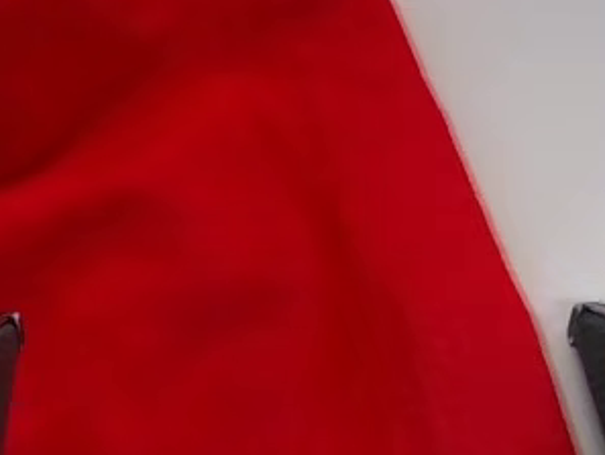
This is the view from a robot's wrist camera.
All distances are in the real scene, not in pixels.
Input: How far is pixel 524,190 from pixel 398,162? Reply in plain English.
Output: Estimated: 0.018 m.
Input: How far is pixel 510,284 from pixel 5,347? Reply in plain English.
Output: Estimated: 0.064 m.
Input: How far is pixel 538,260 from pixel 35,219? Reply in plain English.
Output: Estimated: 0.070 m.
Input: Looking at this photo, what's the depth of pixel 524,190? Reply in plain English.
Output: About 0.111 m from the camera.
Input: Which is the closer of the two, pixel 5,347 or pixel 49,152? Reply in plain English.
Output: The nearer one is pixel 5,347.
